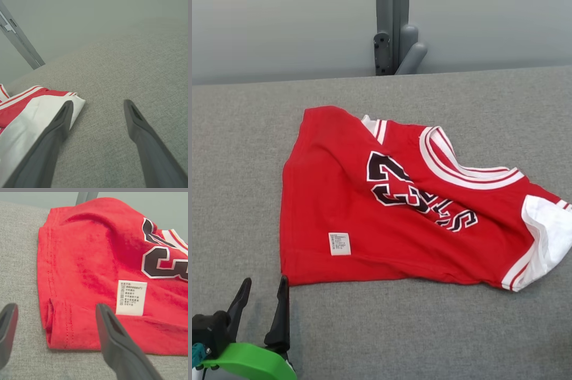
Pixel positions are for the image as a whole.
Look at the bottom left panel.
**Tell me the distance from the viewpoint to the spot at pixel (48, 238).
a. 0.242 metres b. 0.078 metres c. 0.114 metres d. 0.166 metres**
a

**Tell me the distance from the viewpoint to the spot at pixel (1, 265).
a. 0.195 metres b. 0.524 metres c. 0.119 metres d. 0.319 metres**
a

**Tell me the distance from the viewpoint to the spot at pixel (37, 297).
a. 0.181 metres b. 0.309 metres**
a

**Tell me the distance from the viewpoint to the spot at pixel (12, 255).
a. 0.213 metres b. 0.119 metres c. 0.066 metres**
a

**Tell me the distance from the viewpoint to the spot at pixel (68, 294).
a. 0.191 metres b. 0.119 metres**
a

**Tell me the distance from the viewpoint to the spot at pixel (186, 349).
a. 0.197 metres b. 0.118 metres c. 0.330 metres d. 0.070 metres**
a

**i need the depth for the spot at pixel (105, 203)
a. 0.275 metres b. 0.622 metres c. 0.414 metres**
a

